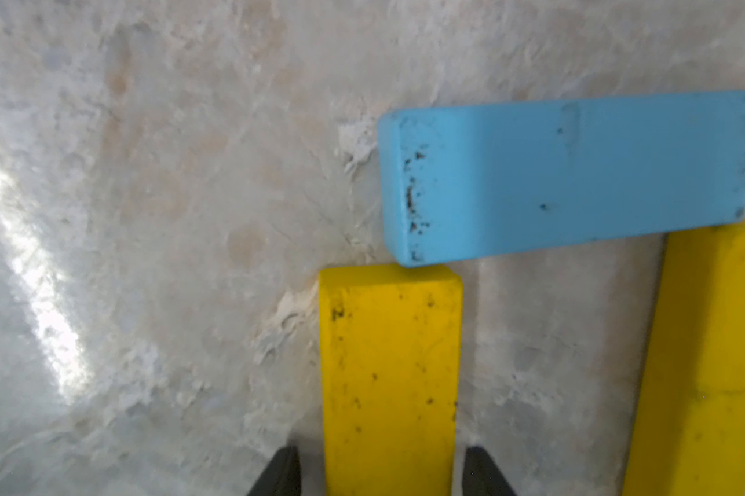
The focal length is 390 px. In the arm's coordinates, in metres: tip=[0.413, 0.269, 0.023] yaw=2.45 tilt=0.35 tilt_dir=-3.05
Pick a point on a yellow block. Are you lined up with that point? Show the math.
Yellow block: pixel (731, 273)
Going straight down, the gripper lands at: (388, 469)
Offset right in the picture ≈ 0.084 m
Offset up in the picture ≈ 0.044 m
Picture right, in the arm's axes = (cos(yaw), sin(yaw)) = (cos(2.45), sin(2.45)) = (-0.770, 0.638)
Picture up, in the arm's axes = (-sin(yaw), cos(yaw)) = (-0.638, -0.770)
Move = offset right × picture right + offset up × picture up = 0.084 × (-0.770, 0.638) + 0.044 × (-0.638, -0.770) = (-0.093, 0.020) m
Target = tip + move = (0.413, 0.269) + (-0.093, 0.020) = (0.320, 0.289) m
Distance to move = √((-0.093)² + 0.020²) = 0.095 m
Lined up (within 0.02 m)? 0.095 ≥ 0.02, so no
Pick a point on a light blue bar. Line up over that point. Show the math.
Light blue bar: pixel (539, 175)
Going straight down, the gripper lands at: (388, 469)
Offset right in the picture ≈ 0.029 m
Offset up in the picture ≈ 0.067 m
Picture right, in the arm's axes = (cos(yaw), sin(yaw)) = (cos(2.45), sin(2.45)) = (-0.770, 0.638)
Picture up, in the arm's axes = (-sin(yaw), cos(yaw)) = (-0.638, -0.770)
Move = offset right × picture right + offset up × picture up = 0.029 × (-0.770, 0.638) + 0.067 × (-0.638, -0.770) = (-0.065, -0.033) m
Target = tip + move = (0.413, 0.269) + (-0.065, -0.033) = (0.348, 0.236) m
Distance to move = √((-0.065)² + (-0.033)²) = 0.073 m
Lined up to begin with (within 0.02 m)? 0.073 ≥ 0.02, so no
